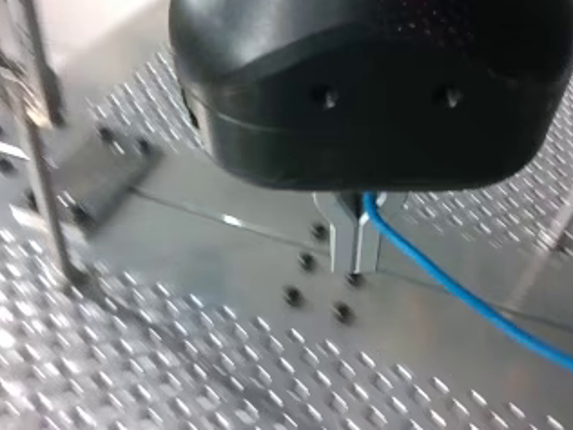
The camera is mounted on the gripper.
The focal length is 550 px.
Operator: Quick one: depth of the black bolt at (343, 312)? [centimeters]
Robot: 31.8 cm
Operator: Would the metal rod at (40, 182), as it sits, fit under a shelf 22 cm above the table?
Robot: Yes
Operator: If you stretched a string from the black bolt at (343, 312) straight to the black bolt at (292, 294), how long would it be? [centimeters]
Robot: 3.2 cm
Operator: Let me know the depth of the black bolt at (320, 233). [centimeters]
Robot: 36.5 cm
